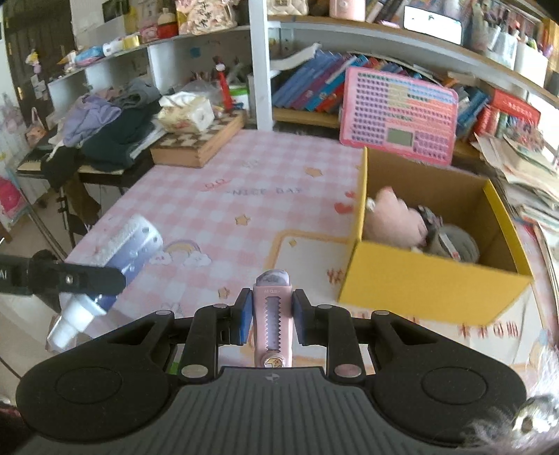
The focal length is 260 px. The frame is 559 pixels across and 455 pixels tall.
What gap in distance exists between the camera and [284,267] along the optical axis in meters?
0.366

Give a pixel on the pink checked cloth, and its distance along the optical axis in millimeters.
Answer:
(217, 168), 567 millimeters

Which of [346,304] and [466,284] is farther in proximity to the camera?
[346,304]

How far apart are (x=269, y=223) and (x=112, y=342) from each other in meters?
0.374

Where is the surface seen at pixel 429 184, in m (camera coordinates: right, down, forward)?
(0.265, -0.083, 0.373)

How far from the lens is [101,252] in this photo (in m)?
0.152

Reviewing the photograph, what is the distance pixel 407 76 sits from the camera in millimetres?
533

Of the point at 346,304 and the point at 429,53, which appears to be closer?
the point at 346,304

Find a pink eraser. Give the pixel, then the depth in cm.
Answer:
(273, 315), 11.9 cm

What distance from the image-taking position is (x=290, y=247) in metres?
0.393

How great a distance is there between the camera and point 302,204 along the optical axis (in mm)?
464

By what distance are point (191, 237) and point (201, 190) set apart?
13.1 cm

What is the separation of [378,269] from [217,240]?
0.823 feet

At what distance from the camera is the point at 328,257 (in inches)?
14.83

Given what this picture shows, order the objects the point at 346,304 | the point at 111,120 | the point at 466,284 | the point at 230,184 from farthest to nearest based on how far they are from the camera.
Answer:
1. the point at 111,120
2. the point at 230,184
3. the point at 346,304
4. the point at 466,284

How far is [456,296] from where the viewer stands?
0.243 meters

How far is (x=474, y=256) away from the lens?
30.9 centimetres

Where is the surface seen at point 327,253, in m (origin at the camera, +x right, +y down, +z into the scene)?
(0.083, 0.030, 0.381)
